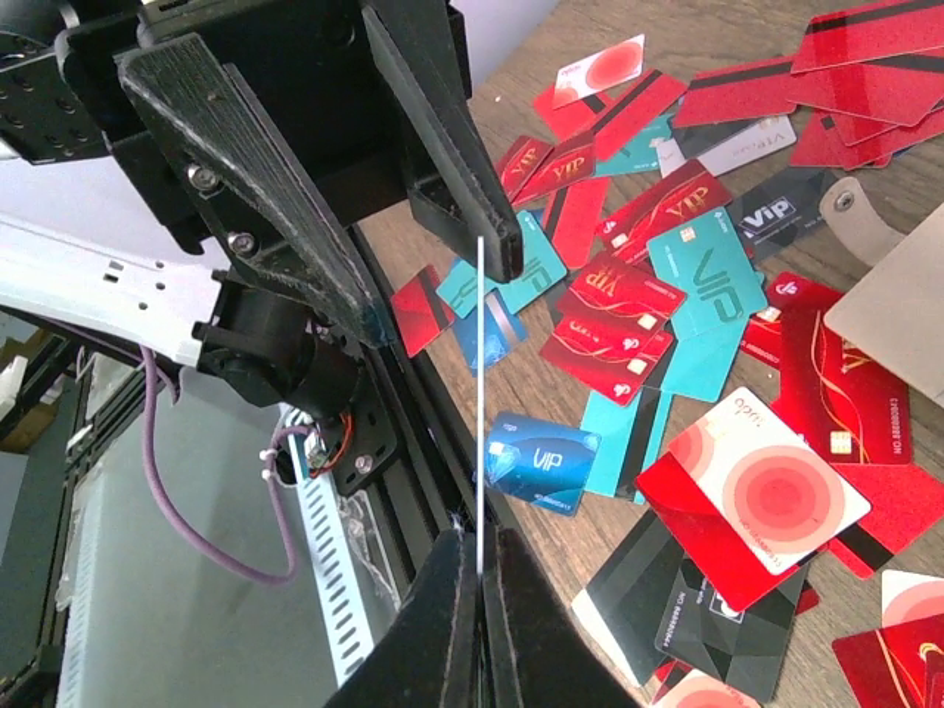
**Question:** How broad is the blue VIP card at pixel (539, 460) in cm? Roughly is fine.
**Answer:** 5 cm

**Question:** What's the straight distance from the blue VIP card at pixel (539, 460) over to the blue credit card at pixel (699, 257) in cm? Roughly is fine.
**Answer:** 17 cm

